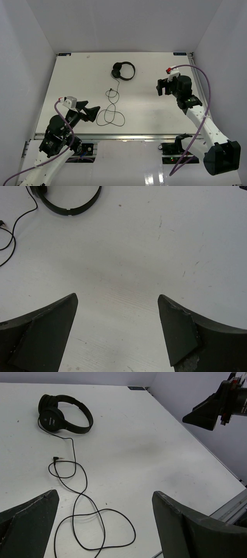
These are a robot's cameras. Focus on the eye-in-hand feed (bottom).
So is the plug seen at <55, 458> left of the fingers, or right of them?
left
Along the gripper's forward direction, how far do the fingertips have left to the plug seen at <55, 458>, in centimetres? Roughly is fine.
24 centimetres
